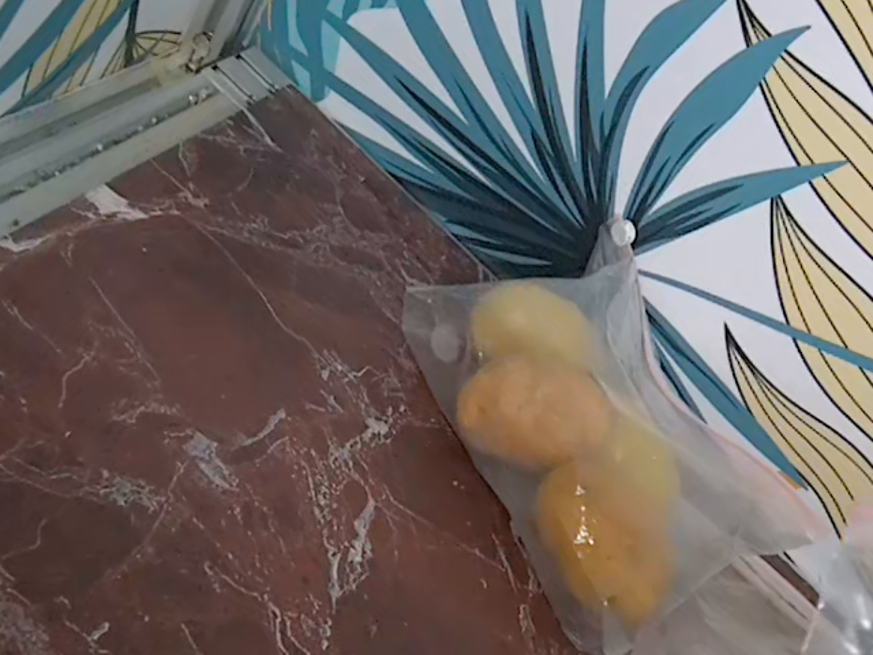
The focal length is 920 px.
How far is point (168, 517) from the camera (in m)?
0.415
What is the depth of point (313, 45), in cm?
67.1
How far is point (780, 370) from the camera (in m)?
0.665
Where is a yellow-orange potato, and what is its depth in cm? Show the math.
Location: (534, 410)
Opposite edges: (459, 394), (608, 433)
Size in pixels = √((608 − 459)² + (433 − 394)²) = 154 px
True size ≈ 9.1 cm
Distance = focal length × true size / size in pixels = 920 × 9.1 / 154 = 54.4 cm
